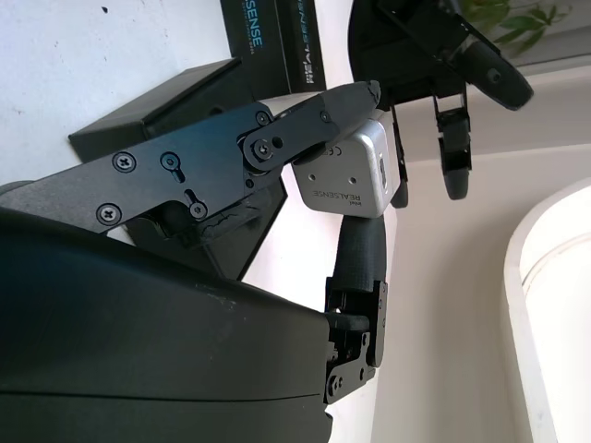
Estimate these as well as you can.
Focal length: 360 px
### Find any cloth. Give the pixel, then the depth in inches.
can't see any cloth

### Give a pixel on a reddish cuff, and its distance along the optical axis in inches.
reddish cuff not found

### Do you have the box in sight? Answer yes or no.
yes

